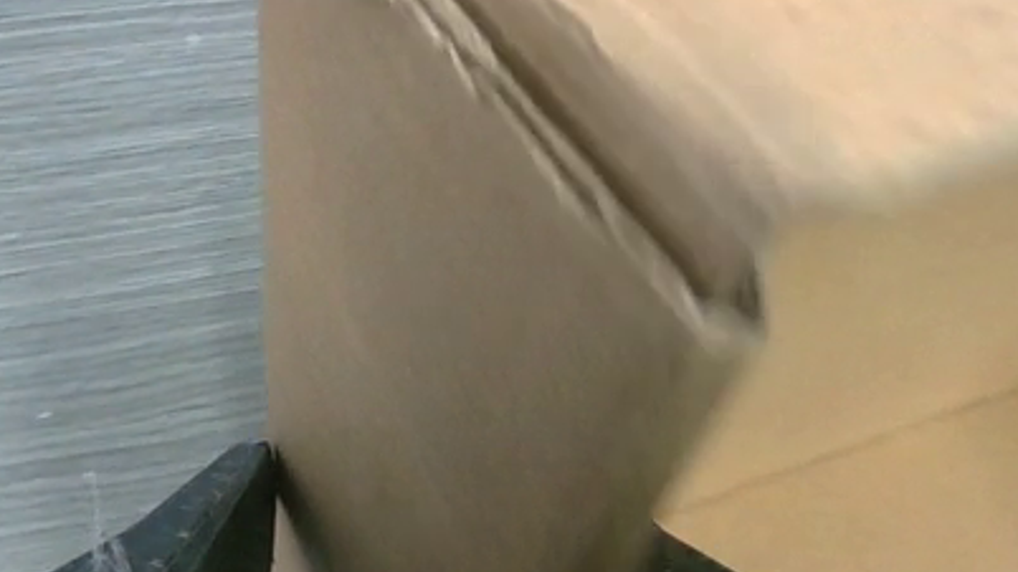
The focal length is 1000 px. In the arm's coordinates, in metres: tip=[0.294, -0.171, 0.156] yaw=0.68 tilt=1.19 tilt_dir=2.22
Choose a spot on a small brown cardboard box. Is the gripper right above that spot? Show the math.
Small brown cardboard box: pixel (745, 94)
Spot straight below the gripper: (396, 464)
Gap right in the image ≈ 0.018 m
Gap up in the image ≈ 0.011 m
Image right, in the arm's axes = (cos(yaw), sin(yaw)) = (cos(0.68), sin(0.68)) = (0.778, 0.629)
Image up, in the arm's axes = (-sin(yaw), cos(yaw)) = (-0.629, 0.778)
Move = gap right × image right + gap up × image up = 0.018 × (0.778, 0.629) + 0.011 × (-0.629, 0.778) = (0.007, 0.020) m
New position = tip + move = (0.294, -0.171) + (0.007, 0.020) = (0.301, -0.151) m
Length of the move = √(0.007² + 0.020²) = 0.021 m
Lined up (within 0.02 m)? 0.021 ≥ 0.02, so no
